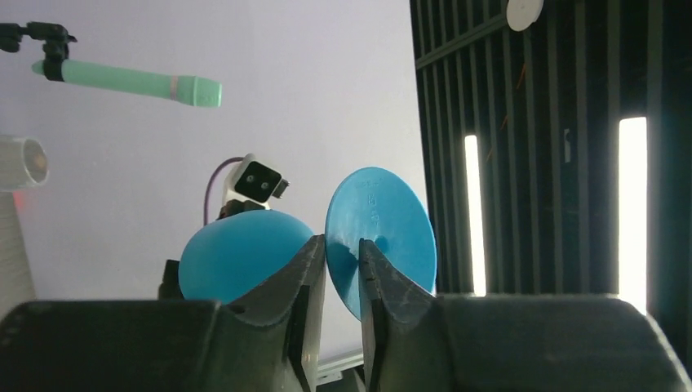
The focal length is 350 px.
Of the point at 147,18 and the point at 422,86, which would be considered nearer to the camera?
the point at 147,18

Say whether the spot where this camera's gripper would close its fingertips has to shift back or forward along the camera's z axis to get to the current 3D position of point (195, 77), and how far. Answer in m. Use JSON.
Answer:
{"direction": "forward", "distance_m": 0.366}

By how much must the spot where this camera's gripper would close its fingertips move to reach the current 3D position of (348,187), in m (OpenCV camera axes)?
(0.004, -0.022, 0.002)

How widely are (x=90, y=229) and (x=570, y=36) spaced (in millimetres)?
2131

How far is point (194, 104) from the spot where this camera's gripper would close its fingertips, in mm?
464

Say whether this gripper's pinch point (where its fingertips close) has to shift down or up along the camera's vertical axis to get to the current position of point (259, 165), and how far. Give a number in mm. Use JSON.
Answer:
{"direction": "up", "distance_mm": 52}

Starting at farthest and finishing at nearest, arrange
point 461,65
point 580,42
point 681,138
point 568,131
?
point 461,65 → point 568,131 → point 580,42 → point 681,138

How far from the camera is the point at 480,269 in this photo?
2563 millimetres

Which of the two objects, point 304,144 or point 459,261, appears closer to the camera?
point 304,144

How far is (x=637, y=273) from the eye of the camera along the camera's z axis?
4.976 feet

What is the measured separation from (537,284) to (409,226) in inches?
90.03

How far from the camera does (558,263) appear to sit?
193.4cm

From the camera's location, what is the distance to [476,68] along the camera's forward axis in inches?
89.49

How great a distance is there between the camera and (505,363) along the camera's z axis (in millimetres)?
30

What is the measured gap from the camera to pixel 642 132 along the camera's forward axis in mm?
1439

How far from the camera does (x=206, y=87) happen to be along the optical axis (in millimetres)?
520

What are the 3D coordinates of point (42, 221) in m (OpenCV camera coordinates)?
(-0.616, 0.051, 0.709)

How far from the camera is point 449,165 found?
275.3 cm

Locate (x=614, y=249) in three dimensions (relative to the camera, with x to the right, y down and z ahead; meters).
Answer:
(1.305, 0.256, 1.697)

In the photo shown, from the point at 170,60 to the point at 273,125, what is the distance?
10.21 inches

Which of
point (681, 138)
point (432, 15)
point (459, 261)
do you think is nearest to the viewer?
point (681, 138)

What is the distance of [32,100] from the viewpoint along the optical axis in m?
0.69

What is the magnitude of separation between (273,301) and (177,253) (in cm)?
82.1

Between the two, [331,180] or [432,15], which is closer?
[331,180]

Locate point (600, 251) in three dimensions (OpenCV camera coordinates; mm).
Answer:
(1265, 274, 1735)

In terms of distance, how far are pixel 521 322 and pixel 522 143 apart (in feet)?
7.61

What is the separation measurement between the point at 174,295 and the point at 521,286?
7.513 feet
